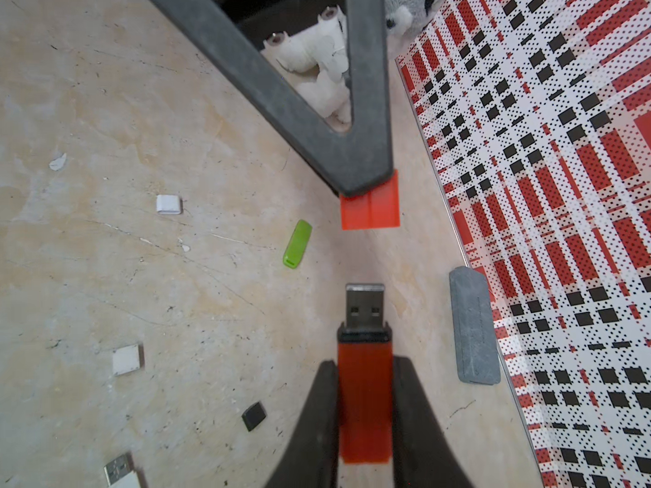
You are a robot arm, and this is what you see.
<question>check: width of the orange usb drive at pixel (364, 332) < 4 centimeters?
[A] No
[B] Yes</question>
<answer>B</answer>
